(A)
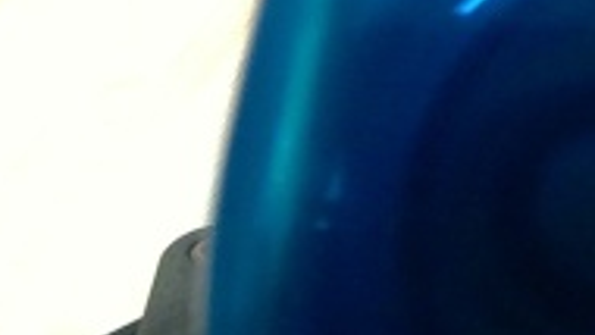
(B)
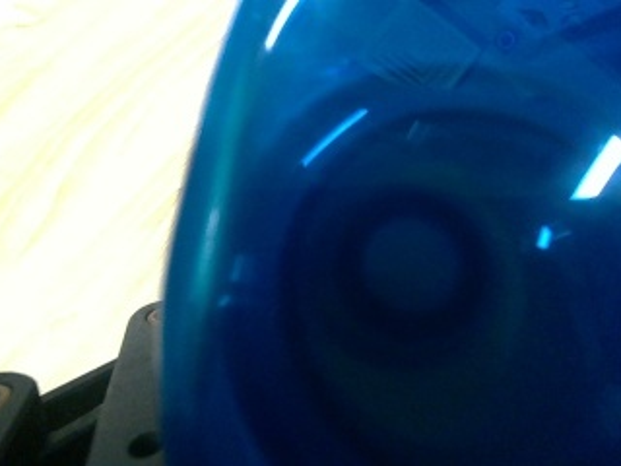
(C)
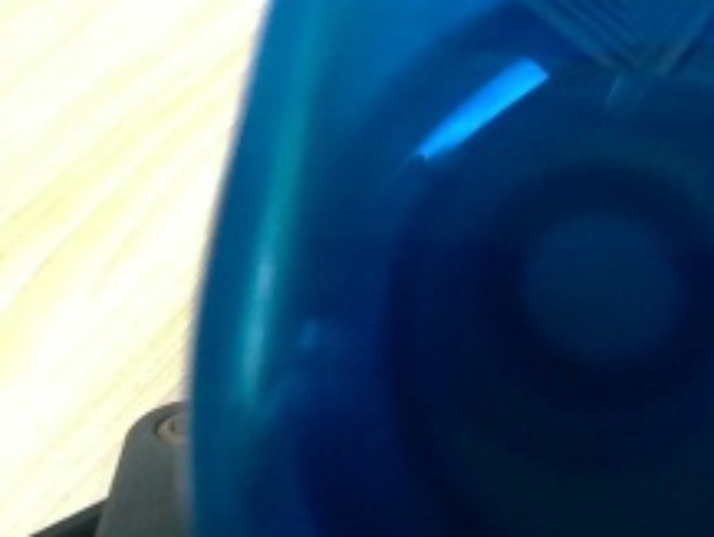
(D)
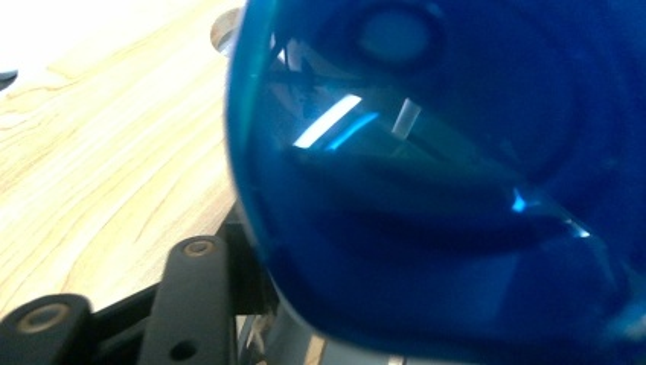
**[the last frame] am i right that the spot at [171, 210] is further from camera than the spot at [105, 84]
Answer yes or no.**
no

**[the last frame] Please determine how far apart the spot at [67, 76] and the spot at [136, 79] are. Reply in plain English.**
It comes to 4.8 centimetres.

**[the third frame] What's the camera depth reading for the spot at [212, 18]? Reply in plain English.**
Approximately 27.9 centimetres.

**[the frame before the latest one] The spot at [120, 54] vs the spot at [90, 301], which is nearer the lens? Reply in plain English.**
Going with the spot at [90, 301].

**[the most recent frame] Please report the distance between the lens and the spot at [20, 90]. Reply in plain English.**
I'd estimate 22.1 centimetres.

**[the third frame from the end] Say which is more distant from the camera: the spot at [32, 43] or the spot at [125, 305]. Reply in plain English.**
My answer is the spot at [32, 43].

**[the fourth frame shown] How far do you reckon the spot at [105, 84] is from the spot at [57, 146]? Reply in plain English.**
About 5.1 centimetres apart.

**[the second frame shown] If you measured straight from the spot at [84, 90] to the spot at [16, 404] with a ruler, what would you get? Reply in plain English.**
It comes to 26.7 centimetres.

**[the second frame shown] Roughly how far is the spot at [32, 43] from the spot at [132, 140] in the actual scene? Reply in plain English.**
I get 10.9 centimetres.

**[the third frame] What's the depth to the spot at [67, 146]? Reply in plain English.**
I'd estimate 26.5 centimetres.

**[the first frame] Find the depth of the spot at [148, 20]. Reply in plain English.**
It's 25.2 centimetres away.

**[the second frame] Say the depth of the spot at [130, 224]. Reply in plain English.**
24.4 centimetres or so.

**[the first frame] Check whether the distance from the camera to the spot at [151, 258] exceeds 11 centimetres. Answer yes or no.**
yes

